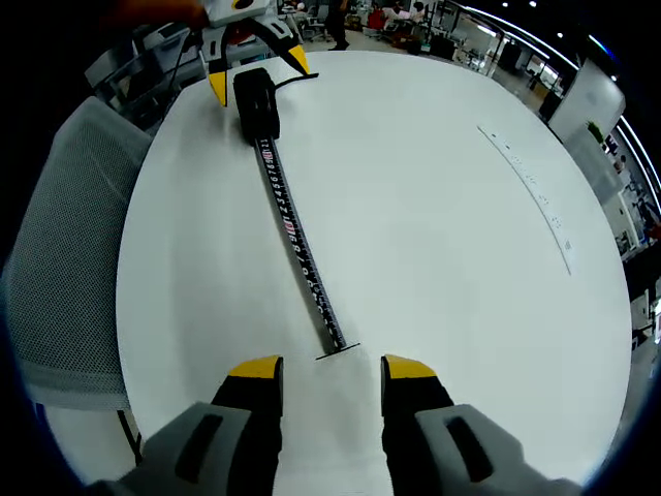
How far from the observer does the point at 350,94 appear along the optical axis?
0.286m

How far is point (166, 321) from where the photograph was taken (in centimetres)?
14.6

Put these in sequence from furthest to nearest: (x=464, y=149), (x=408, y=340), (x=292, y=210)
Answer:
(x=464, y=149) → (x=292, y=210) → (x=408, y=340)

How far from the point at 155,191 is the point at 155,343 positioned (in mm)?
188

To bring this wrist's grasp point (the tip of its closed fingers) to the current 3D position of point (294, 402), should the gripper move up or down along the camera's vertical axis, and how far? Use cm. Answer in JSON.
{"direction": "down", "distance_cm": 4.4}

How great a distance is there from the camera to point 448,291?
0.166m

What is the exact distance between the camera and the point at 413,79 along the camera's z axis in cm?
34.6

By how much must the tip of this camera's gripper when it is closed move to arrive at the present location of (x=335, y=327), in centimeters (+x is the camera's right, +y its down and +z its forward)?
(-0.3, -1.1, 2.4)

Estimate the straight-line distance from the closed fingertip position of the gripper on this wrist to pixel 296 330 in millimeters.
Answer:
42

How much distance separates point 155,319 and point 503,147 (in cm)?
54.7

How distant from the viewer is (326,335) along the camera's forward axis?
0.152 meters

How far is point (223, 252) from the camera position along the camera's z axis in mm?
174

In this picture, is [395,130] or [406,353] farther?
[395,130]

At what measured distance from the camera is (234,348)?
14.4 cm

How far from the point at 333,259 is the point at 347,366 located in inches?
3.27

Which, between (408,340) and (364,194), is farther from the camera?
(364,194)

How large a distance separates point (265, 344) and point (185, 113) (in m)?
0.438

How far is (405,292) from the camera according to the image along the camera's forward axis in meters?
0.166

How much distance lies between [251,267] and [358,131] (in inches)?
8.07

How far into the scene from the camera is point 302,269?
16.9 centimetres

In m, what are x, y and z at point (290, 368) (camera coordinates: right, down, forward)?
(-0.031, 0.081, 0.141)

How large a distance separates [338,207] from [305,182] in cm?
4.4

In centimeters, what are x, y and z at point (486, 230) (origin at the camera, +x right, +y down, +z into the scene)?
(16.4, -2.7, 19.2)

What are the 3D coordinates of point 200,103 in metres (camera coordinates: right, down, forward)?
(-0.262, -0.299, 0.291)

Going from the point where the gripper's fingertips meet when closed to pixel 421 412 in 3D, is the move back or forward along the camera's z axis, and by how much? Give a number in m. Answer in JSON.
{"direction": "back", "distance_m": 0.070}

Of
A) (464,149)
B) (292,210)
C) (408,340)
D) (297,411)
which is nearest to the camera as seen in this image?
(297,411)

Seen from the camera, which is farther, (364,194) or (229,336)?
(364,194)
